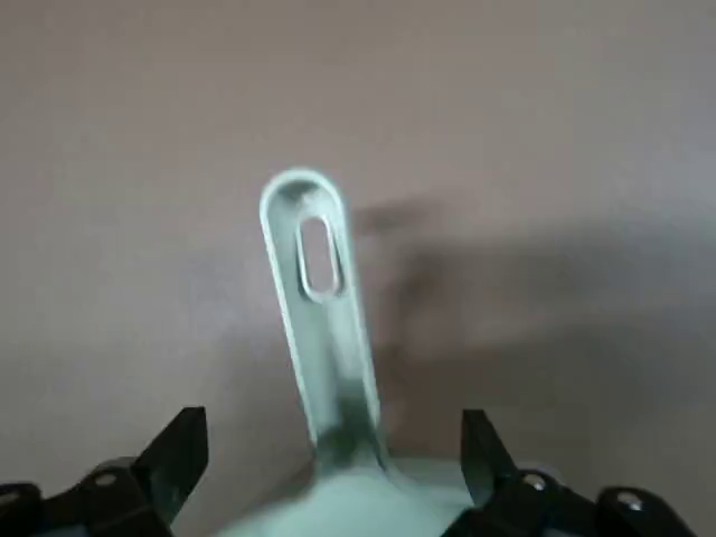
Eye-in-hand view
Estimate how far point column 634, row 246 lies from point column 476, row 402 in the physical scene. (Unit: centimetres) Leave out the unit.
12.2
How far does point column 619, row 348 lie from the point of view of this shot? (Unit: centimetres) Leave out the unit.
23.6
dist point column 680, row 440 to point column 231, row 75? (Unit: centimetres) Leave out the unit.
32.7
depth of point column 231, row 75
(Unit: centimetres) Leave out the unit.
25.8
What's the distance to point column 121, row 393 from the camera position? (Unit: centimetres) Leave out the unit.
26.1
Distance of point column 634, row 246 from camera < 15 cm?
No
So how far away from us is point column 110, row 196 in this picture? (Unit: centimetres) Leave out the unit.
26.4
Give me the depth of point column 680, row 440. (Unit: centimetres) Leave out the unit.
23.2
